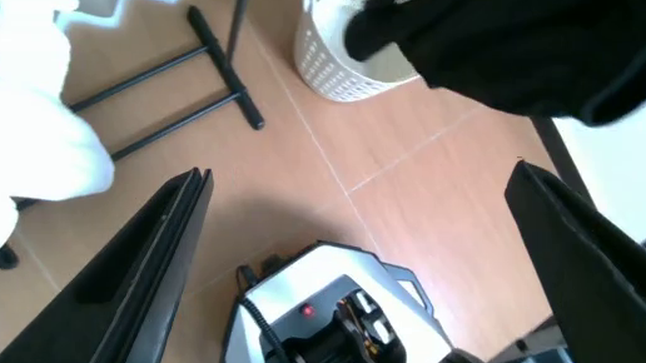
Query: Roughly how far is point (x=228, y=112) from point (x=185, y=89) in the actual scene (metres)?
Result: Roughly 0.14 m
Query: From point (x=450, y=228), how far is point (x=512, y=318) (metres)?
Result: Roughly 0.43 m
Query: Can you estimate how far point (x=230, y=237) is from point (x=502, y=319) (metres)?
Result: Roughly 1.02 m
